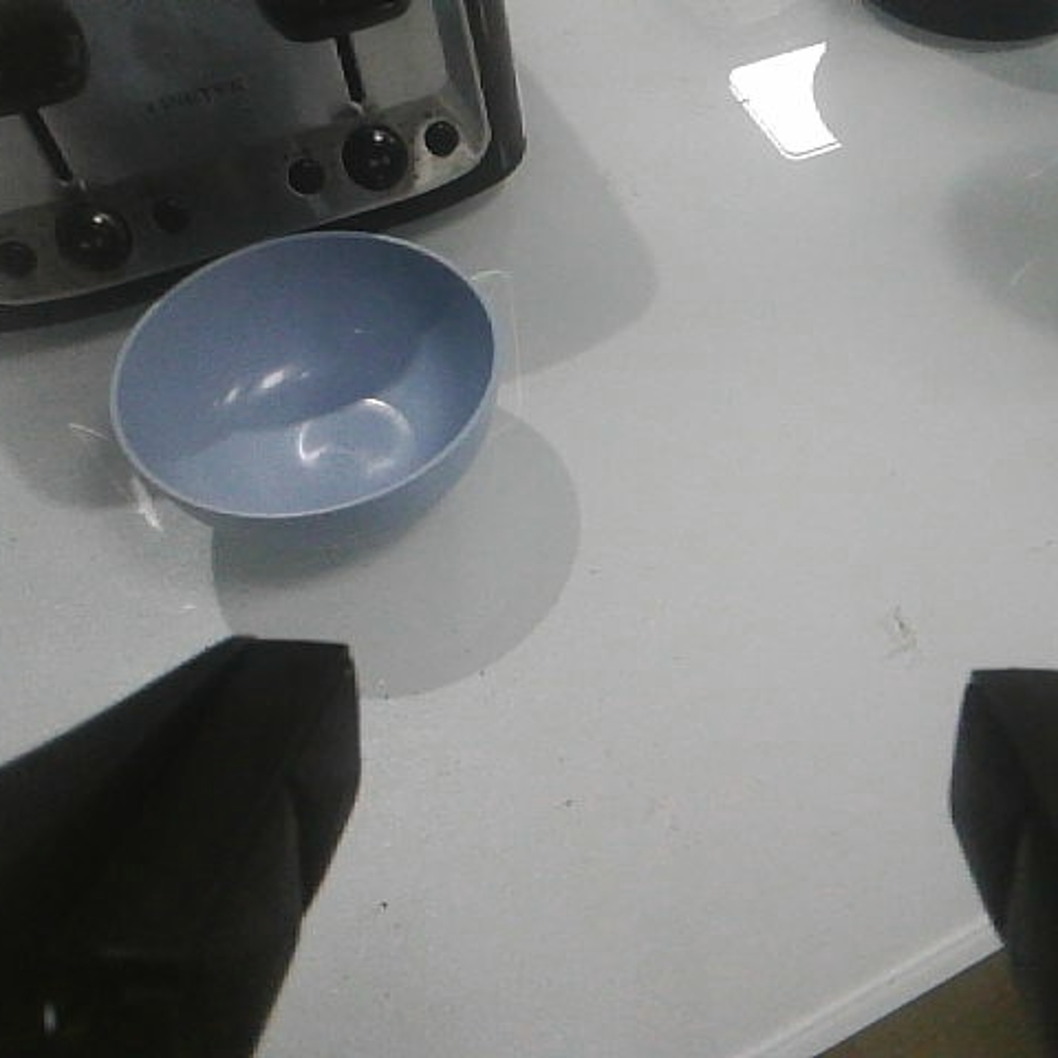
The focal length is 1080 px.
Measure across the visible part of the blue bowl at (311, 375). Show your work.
Physical span ≈ 12.9 cm
Opposite edges: (114, 398), (495, 353)
Span in the image = √((495 - 114)² + (398 - 353)²) = 384 px
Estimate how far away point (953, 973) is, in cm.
32.1
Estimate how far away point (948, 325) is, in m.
0.47
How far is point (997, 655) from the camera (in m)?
0.38
